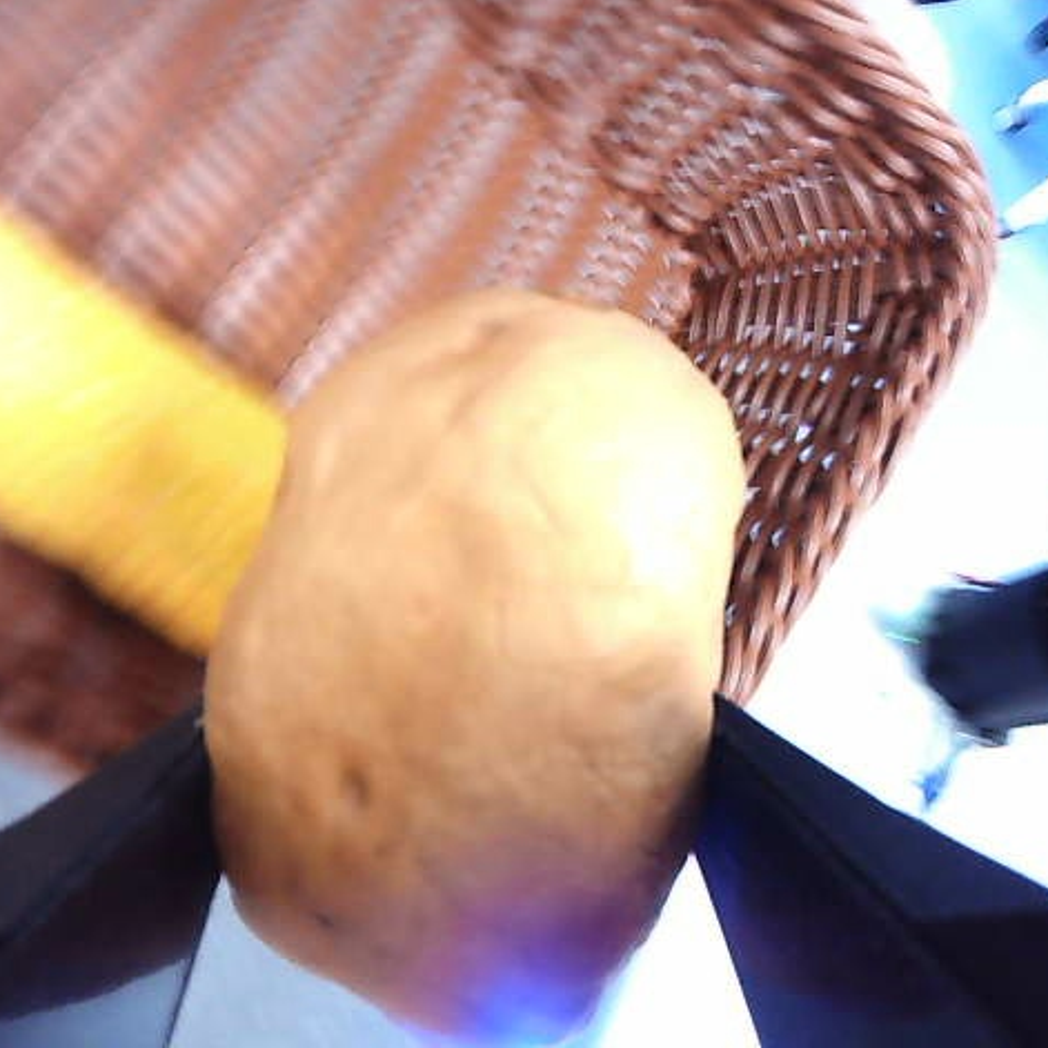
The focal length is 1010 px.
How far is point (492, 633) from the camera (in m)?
0.09
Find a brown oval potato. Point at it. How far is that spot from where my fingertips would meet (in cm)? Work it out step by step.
Where the fingertips would meet: pixel (457, 719), depth ~ 13.3 cm
Brown oval potato: pixel (468, 657), depth ~ 9.3 cm
Forward = object depth - fingertip depth = 9.3 - 13.3 = -4.0 cm
Right of the fingertips ~ 0.1 cm
Down from the fingertips ~ -1.4 cm
Straight-line distance = sqrt(forward**2 + right**2 + down**2) = sqrt((-4.0)**2 + 0.1**2 + (-1.4)**2) = 4.2 cm
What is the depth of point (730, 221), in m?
0.28
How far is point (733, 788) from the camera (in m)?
0.12
